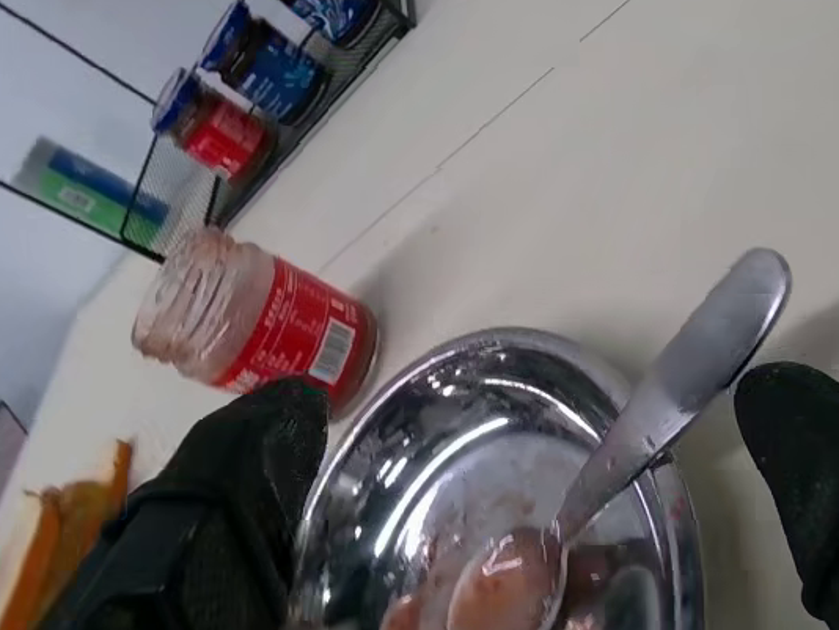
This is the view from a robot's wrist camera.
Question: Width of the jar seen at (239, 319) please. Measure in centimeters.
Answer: 5.4

